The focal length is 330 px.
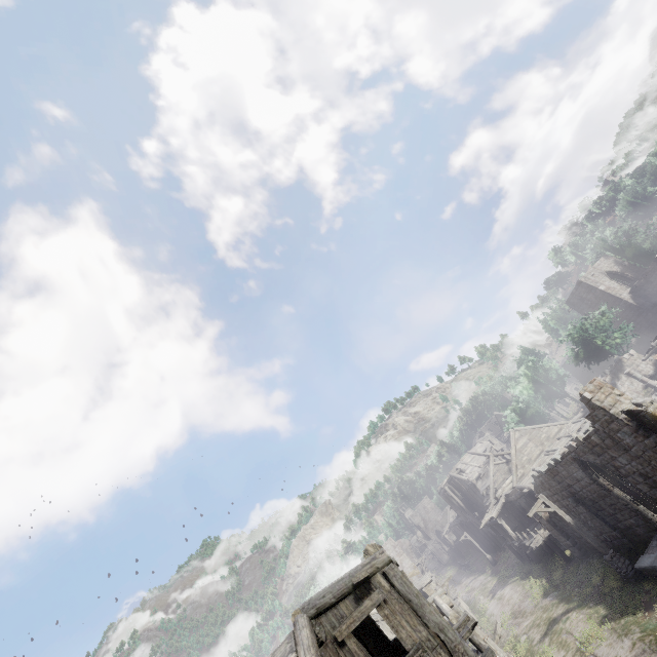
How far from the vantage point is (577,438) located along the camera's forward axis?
16.4 metres

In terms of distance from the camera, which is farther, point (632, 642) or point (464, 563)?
point (464, 563)

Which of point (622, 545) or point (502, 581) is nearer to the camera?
point (622, 545)

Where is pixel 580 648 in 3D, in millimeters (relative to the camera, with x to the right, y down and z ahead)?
(11825, 15005, 15414)

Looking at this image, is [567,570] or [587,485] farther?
[567,570]

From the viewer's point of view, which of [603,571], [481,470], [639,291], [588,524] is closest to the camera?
[603,571]

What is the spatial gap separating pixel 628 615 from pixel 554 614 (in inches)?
272

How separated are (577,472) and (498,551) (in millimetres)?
39465

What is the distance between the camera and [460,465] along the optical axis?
50812 millimetres

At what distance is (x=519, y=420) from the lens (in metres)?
43.1

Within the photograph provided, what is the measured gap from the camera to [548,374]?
41.2m

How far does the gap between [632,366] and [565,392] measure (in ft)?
41.4

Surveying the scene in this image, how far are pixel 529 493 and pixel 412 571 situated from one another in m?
30.8

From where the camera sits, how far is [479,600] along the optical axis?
1448 inches

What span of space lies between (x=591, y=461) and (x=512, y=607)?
18.7 m

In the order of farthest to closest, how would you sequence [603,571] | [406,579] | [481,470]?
[481,470], [603,571], [406,579]

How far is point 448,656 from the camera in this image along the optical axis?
6.91 metres

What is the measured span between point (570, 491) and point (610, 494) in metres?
2.65

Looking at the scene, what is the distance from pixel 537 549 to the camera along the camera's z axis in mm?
31750

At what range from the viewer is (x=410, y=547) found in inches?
2808

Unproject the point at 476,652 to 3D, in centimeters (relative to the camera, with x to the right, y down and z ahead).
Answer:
(761, 1661, 1684)

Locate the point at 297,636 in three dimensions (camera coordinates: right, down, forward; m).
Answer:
(-0.66, 6.54, 6.96)

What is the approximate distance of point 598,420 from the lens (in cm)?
1447
